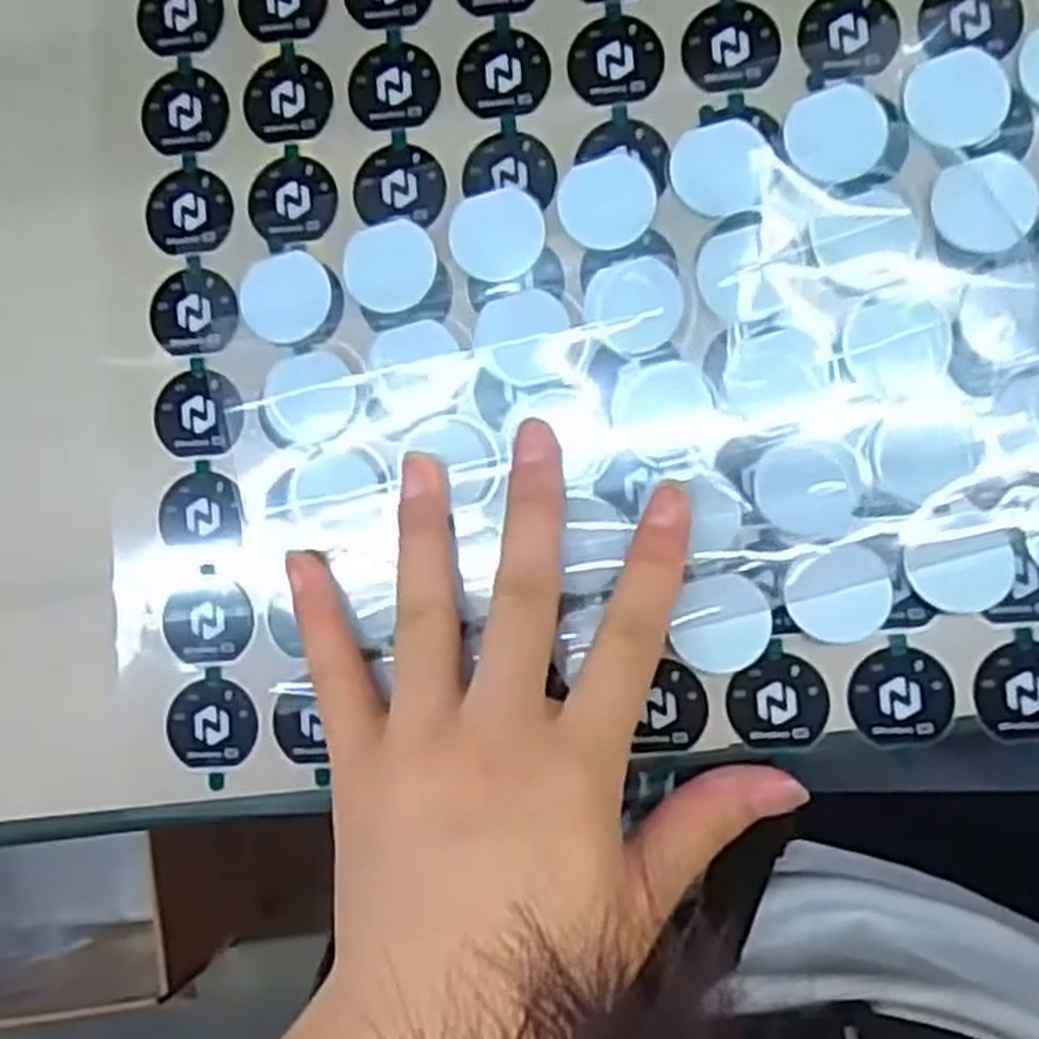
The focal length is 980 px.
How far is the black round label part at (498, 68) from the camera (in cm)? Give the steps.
Opposite edges: (456, 74), (550, 74)
Physical size ~ 2.5 cm
Size in pixels = 550 - 456 = 94 px
Depth = focal length * physical size / size in pixels = 980 * 2.5 / 94 = 26.1 cm
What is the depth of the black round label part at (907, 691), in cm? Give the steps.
Opposite edges: (847, 693), (955, 693)
Physical size ~ 2.6 cm
Size in pixels = 955 - 847 = 108 px
Depth = focal length * physical size / size in pixels = 980 * 2.6 / 108 = 23.6 cm
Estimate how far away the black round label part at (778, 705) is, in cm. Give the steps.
Opposite edges: (725, 699), (829, 699)
Physical size ~ 2.5 cm
Size in pixels = 829 - 725 = 104 px
Depth = focal length * physical size / size in pixels = 980 * 2.5 / 104 = 23.6 cm
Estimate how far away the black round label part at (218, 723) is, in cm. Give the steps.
Opposite edges: (166, 723), (258, 723)
Physical size ~ 2.4 cm
Size in pixels = 258 - 166 = 92 px
Depth = focal length * physical size / size in pixels = 980 * 2.4 / 92 = 25.6 cm
